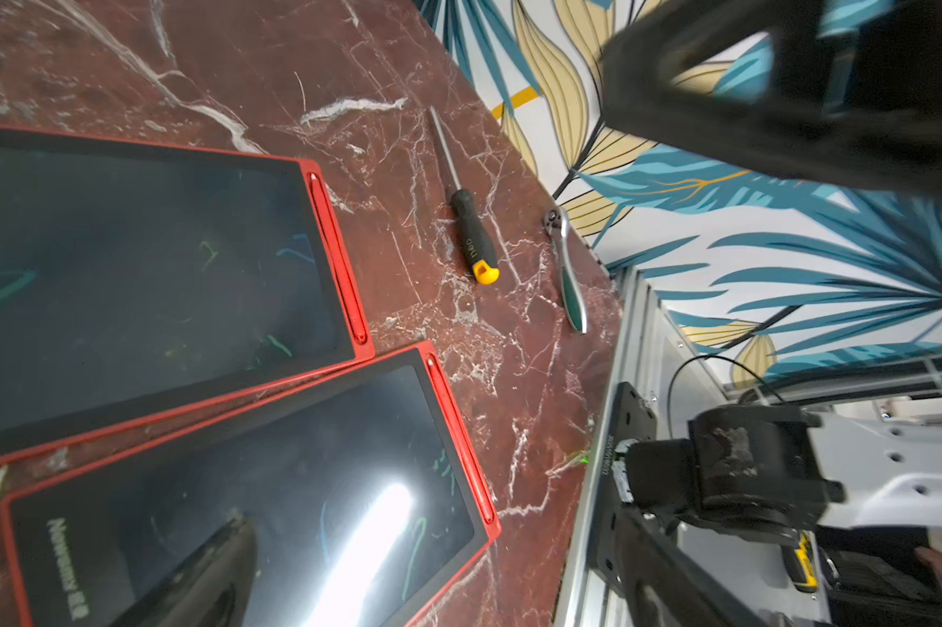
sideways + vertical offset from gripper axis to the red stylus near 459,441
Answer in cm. right 1.8 cm / down 10.8 cm
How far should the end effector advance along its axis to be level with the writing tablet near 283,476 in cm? 7.7 cm
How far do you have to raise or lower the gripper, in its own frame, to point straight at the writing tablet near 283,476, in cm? down 7.0 cm
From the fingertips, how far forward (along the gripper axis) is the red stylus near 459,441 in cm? 14.0 cm
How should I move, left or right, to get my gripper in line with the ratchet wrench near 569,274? right
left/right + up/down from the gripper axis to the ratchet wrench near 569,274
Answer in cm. right 15.3 cm / down 5.4 cm
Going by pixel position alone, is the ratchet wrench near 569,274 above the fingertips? yes
